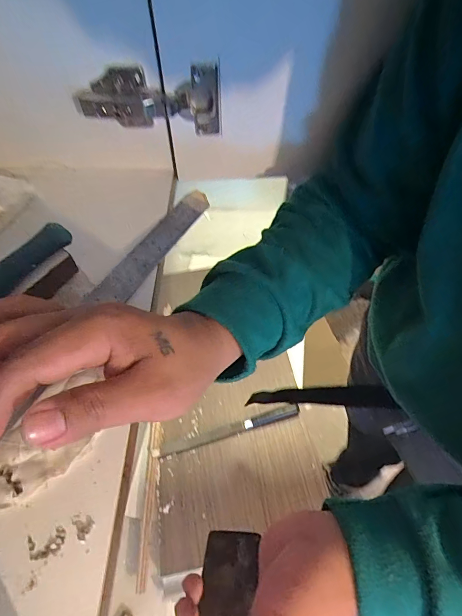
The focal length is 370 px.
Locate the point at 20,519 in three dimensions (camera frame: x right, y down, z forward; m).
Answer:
(-0.123, 0.123, 0.215)

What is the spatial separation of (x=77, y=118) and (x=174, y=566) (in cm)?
73.4

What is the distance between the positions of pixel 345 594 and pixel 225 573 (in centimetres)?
8.9

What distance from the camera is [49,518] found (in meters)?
0.216

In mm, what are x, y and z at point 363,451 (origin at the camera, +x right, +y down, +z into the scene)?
(344, 373, 955)

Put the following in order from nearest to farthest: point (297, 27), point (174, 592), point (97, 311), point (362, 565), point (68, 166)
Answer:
point (97, 311)
point (362, 565)
point (297, 27)
point (68, 166)
point (174, 592)

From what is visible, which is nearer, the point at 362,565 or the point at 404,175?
the point at 362,565

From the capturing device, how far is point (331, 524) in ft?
0.809

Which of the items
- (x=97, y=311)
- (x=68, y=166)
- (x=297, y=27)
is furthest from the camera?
(x=68, y=166)

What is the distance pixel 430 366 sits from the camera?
0.965 ft

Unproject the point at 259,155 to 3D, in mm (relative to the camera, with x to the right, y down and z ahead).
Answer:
(28, -154, 370)

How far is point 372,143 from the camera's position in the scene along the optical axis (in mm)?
280

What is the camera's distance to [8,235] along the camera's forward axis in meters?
0.337

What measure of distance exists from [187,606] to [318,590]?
3.50 inches

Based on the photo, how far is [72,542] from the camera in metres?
0.209

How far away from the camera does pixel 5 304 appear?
20.8cm

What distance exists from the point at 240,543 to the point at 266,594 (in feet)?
0.214

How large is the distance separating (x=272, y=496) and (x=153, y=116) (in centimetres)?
70.2

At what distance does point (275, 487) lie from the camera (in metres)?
0.738

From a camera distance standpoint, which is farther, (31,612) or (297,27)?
(297,27)

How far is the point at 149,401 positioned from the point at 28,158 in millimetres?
329

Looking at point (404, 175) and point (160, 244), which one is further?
point (160, 244)

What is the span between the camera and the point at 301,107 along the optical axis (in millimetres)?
346
